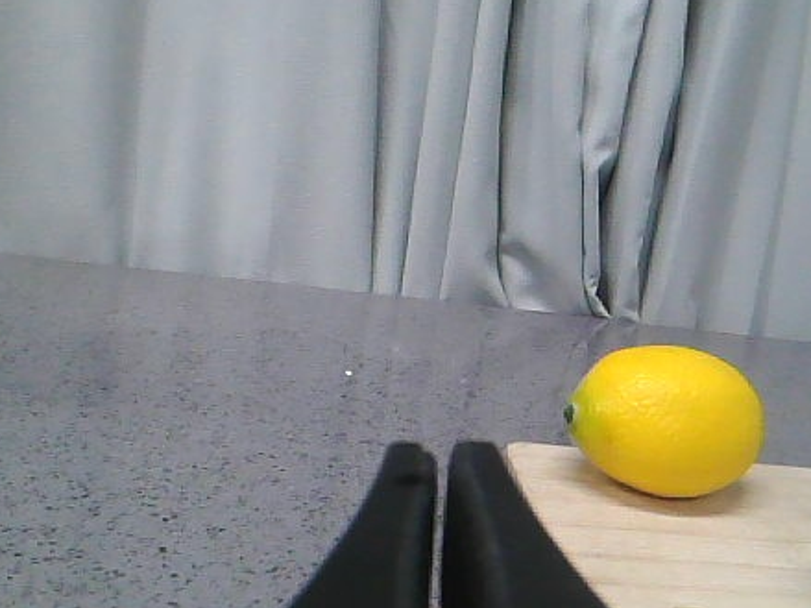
[request] how wide the lemon at [667, 418] is? (in meters) A rough figure will do. Format: JSON
[reply] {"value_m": 0.08}
